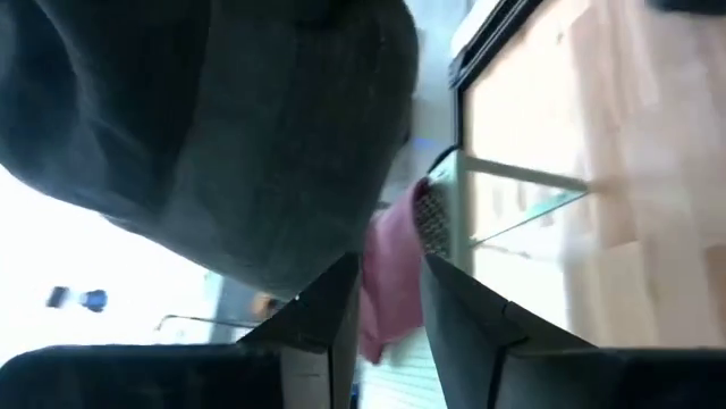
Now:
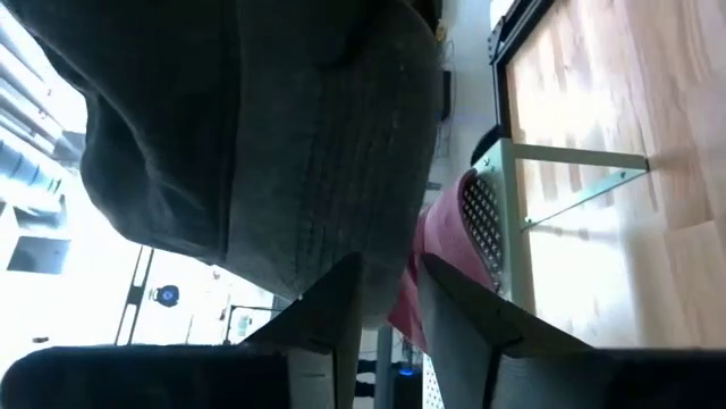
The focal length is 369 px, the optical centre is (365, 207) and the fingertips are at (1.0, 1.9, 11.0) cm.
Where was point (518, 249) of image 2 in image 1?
[465, 257]
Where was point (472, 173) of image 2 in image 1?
[427, 180]
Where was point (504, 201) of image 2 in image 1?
[455, 212]
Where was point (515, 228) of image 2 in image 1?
[463, 242]
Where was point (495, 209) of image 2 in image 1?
[446, 219]
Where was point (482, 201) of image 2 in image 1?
[434, 212]
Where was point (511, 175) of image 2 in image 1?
[462, 186]
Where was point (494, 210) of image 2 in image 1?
[444, 220]
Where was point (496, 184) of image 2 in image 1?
[448, 195]
